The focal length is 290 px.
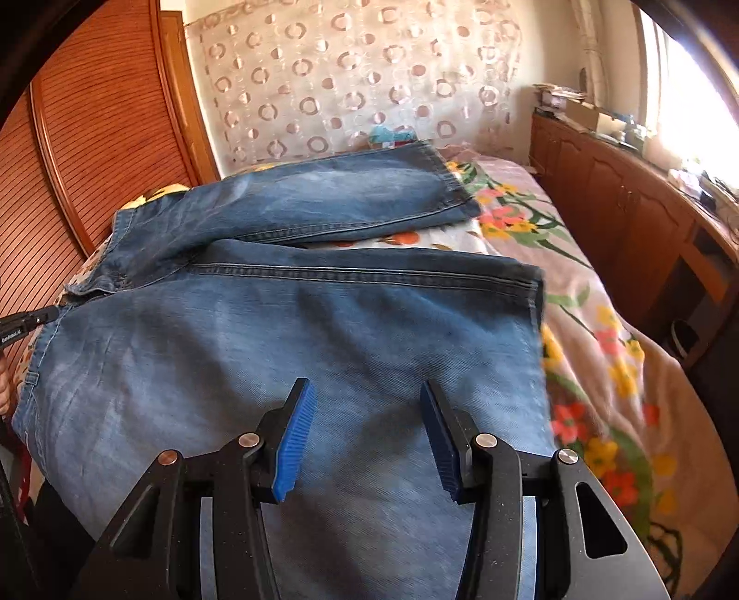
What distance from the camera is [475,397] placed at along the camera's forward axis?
0.111 meters

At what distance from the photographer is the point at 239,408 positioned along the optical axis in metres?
0.122

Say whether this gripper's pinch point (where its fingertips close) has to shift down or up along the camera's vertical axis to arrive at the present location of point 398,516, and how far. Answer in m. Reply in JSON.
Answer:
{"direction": "down", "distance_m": 0.043}

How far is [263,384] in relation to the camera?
0.128m

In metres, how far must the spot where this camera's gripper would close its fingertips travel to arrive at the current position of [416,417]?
0.025

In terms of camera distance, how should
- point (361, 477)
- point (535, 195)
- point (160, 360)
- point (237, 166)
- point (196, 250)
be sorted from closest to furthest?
1. point (361, 477)
2. point (160, 360)
3. point (196, 250)
4. point (535, 195)
5. point (237, 166)

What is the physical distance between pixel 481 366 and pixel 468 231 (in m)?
0.119

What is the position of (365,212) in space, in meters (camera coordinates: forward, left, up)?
(0.210, 0.003, 0.073)

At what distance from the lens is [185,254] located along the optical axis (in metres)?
0.197

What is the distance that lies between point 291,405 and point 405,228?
0.155m

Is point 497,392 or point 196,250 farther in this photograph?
point 196,250

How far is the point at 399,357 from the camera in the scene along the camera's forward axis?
130mm

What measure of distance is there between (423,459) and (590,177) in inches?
54.18

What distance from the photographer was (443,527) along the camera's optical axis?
84 mm

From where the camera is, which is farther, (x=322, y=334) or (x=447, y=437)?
(x=322, y=334)

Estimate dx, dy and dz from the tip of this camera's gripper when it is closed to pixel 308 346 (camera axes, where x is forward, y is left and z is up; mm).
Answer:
(12, 32, 17)

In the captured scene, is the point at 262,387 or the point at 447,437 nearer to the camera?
the point at 447,437

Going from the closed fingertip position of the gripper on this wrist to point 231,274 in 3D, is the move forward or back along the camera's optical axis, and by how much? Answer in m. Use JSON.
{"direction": "forward", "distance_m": 0.046}

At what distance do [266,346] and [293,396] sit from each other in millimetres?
52

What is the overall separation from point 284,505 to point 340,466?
0.031 meters

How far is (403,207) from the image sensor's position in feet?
0.691

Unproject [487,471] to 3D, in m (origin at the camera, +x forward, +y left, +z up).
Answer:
(0.062, -0.031, -0.043)

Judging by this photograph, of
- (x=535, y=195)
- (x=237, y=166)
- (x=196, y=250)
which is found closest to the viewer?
(x=196, y=250)

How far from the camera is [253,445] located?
0.070m

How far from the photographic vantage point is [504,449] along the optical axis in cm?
6.8

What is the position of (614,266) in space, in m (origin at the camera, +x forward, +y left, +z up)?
(0.825, -0.980, 0.167)

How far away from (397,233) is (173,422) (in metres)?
0.193
